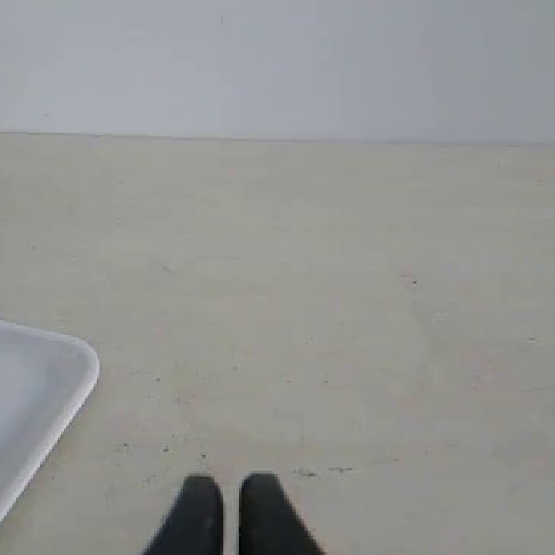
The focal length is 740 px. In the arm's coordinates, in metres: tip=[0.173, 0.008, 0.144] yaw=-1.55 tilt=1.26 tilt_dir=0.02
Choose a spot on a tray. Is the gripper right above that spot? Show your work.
Tray: at (18, 388)
Where the gripper would land: below the image
Gap right in the image ≈ -0.116 m
Gap up in the image ≈ 0.216 m
Image right, in the arm's axes = (cos(yaw), sin(yaw)) = (cos(-1.55), sin(-1.55)) = (0.021, -1.000)
Image up, in the arm's axes = (-sin(yaw), cos(yaw)) = (1.000, 0.021)
Move = gap right × image right + gap up × image up = -0.116 × (0.021, -1.000) + 0.216 × (1.000, 0.021) = (0.214, 0.121) m
Target = tip + move = (0.173, 0.008) + (0.214, 0.121) = (0.387, 0.129) m
Distance to move = √(0.214² + 0.121²) = 0.246 m
Lined up (within 0.02 m)? 0.246 ≥ 0.02, so no
